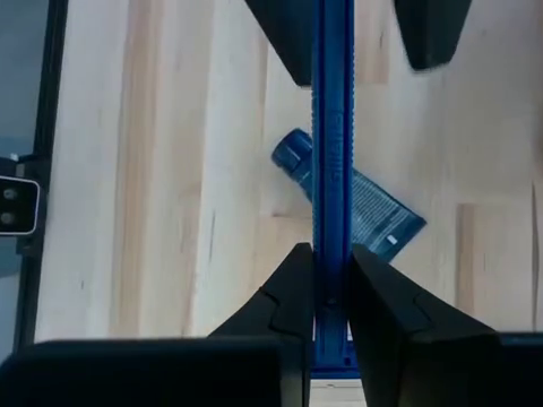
The dark blue tube seen at column 362, row 211 is how far from the camera (cm)? Round it. Return JSON. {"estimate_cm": 23}
The dark blue razor seen at column 333, row 124 is how far from the camera (cm)? Round it. Return JSON. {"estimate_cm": 9}
The point at column 244, row 261 is how far from the camera (cm)? Round it. Return JSON. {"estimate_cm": 26}
